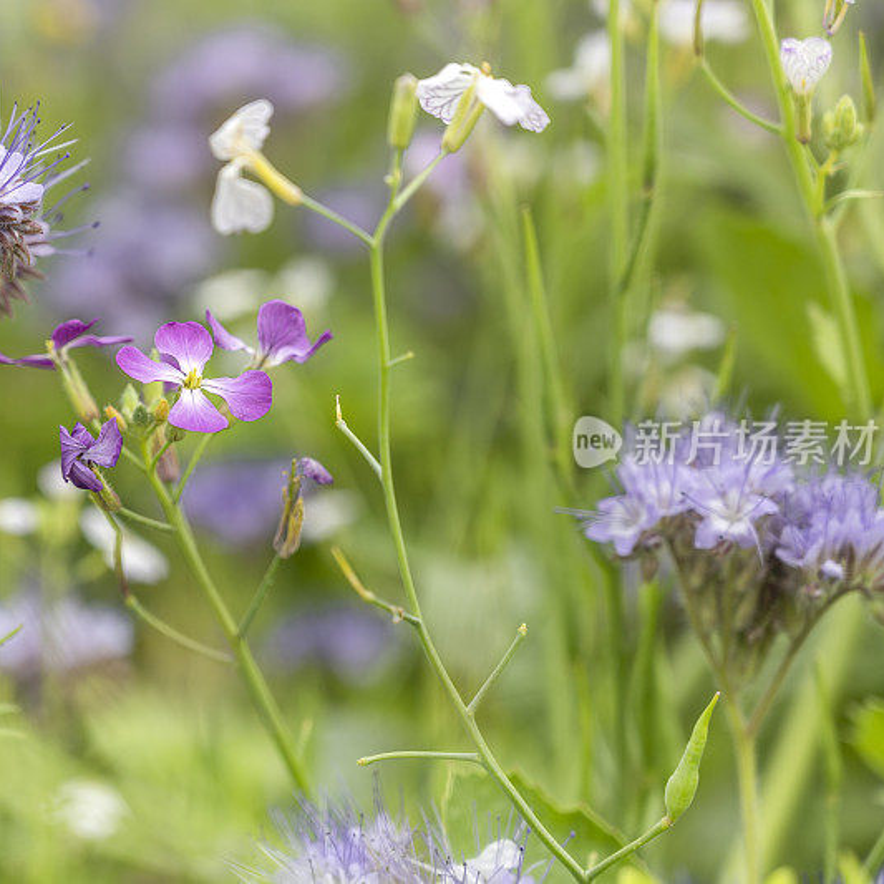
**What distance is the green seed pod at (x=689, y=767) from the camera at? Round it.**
26 cm

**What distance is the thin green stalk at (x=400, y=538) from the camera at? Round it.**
27 cm

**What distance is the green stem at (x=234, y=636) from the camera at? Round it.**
29 cm

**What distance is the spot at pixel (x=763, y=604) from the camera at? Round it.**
30 cm

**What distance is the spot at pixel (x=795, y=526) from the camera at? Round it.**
29 cm

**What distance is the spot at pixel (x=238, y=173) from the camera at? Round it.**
29 cm

